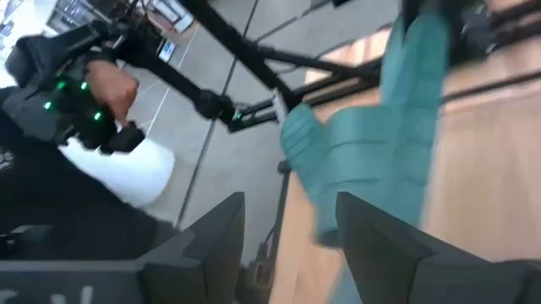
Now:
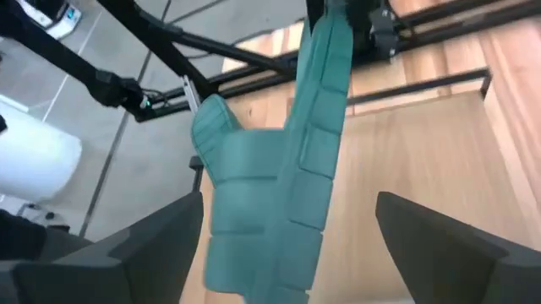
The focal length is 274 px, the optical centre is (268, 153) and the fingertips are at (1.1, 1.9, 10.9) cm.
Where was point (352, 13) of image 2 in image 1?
[446, 11]
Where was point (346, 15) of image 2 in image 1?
[440, 13]
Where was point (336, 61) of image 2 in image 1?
[432, 55]
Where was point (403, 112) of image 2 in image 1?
[507, 105]
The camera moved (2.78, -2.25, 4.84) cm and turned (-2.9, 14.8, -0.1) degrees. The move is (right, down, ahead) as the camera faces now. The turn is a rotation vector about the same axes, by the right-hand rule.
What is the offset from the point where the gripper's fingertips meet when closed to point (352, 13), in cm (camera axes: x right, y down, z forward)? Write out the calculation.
Match in image 1: (446, 11)
Lens distortion: small, but the shift is too small to rely on once the turn is undone
Depth ≈ 17.0 cm
Right of the camera = (x - centre x) · depth / focal length = (352 - 268) · 17.0 / 274 = 5.2 cm
Down from the camera = (y - centre y) · depth / focal length = (13 - 153) · 17.0 / 274 = -8.7 cm
From the fingertips = (right, down, depth) - fingertips = (5.2, -8.7, 17.0) - (1.1, 1.9, 10.9) = (4.1, -10.6, 6.1) cm
Between the fingers? no
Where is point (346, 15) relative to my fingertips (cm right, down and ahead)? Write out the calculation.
Match in image 1: (440, 13)
Lens distortion: small, but the shift is too small to rely on once the turn is undone
Depth ≈ 16.7 cm
Right of the camera = (x - centre x) · depth / focal length = (346 - 268) · 16.7 / 274 = 4.8 cm
Down from the camera = (y - centre y) · depth / focal length = (15 - 153) · 16.7 / 274 = -8.4 cm
From the fingertips = (right, down, depth) - fingertips = (4.8, -8.4, 16.7) - (1.1, 1.9, 10.9) = (3.7, -10.3, 5.8) cm
Between the fingers? no
